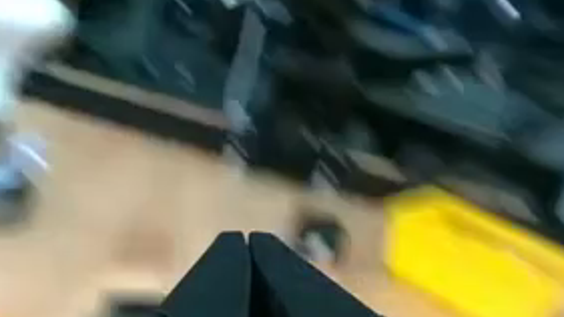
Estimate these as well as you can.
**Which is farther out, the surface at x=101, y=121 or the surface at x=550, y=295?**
The surface at x=101, y=121.

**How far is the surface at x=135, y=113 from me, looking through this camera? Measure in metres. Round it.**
0.81 meters.

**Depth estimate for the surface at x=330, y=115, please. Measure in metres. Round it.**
0.77 meters.

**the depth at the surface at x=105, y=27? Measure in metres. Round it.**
3.63 meters.

